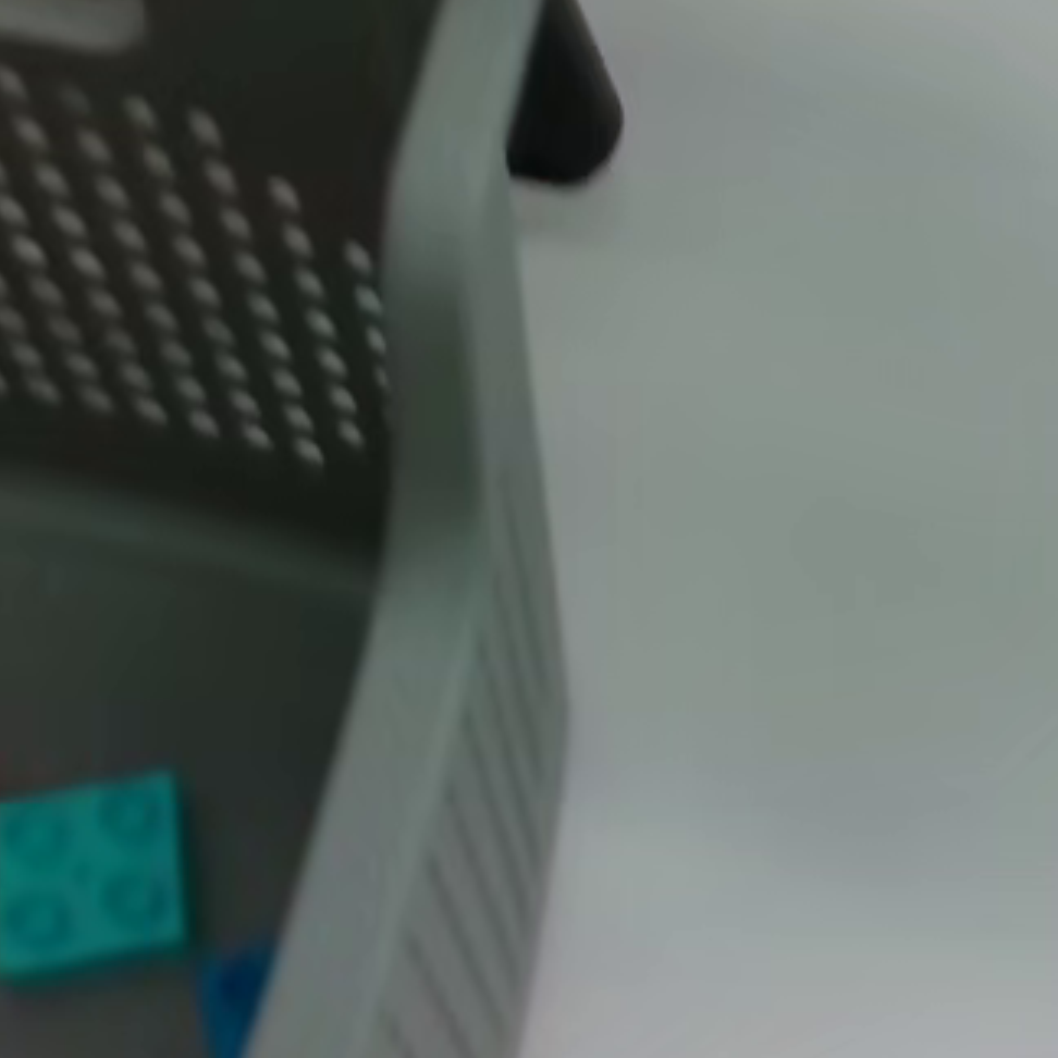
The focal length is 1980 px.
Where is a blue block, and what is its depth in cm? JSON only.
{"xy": [86, 860], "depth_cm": 33.0}
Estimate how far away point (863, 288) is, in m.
0.411
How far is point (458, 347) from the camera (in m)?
0.187
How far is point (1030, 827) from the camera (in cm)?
35.2
